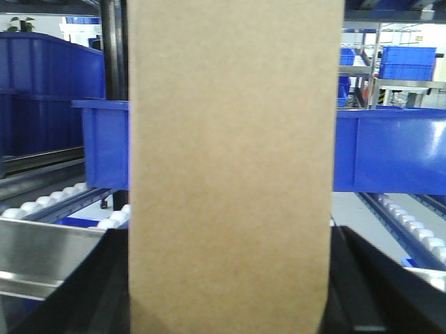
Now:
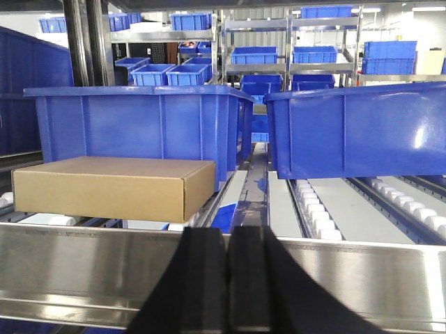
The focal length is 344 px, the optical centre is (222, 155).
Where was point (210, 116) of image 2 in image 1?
hidden
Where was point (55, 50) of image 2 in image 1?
[89, 54]
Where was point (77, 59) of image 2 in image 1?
[110, 64]
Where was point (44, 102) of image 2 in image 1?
[90, 113]
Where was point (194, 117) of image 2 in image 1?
hidden
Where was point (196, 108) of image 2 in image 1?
hidden
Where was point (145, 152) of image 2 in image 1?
hidden
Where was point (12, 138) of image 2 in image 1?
[50, 136]
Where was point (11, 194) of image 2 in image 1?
[59, 193]
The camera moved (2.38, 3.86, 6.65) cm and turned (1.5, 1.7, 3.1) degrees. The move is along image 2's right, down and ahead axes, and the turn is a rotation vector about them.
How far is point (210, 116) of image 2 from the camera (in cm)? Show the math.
Same point in image 1: hidden, so can't triangulate
Estimated depth ≈ 53.1 cm
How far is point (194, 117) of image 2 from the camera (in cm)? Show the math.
Same point in image 1: hidden, so can't triangulate
Estimated depth ≈ 53.5 cm
